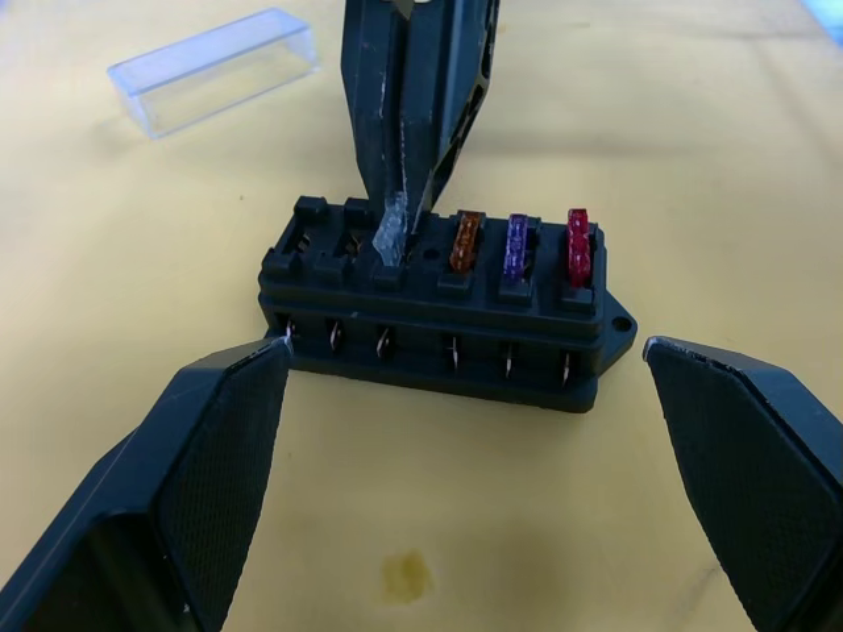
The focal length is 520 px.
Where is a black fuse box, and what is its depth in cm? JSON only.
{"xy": [531, 341], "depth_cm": 12.7}
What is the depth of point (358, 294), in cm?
13.3
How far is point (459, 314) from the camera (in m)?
0.129
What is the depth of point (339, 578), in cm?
11.4
